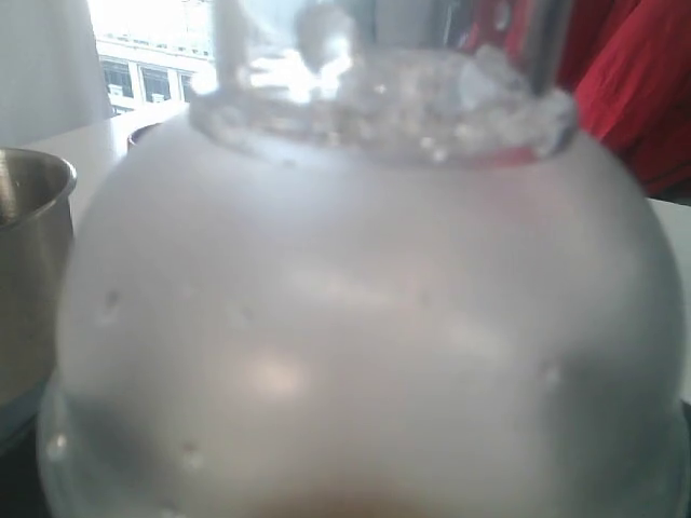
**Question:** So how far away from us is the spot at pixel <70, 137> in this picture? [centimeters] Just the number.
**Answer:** 61.8

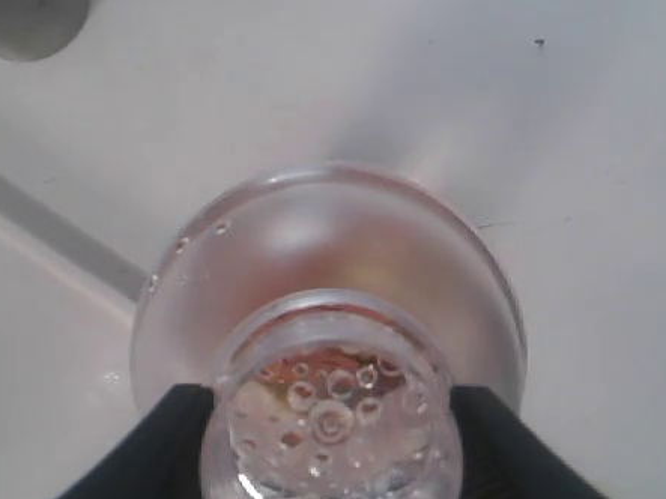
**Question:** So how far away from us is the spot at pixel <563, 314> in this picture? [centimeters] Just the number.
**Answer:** 33.6

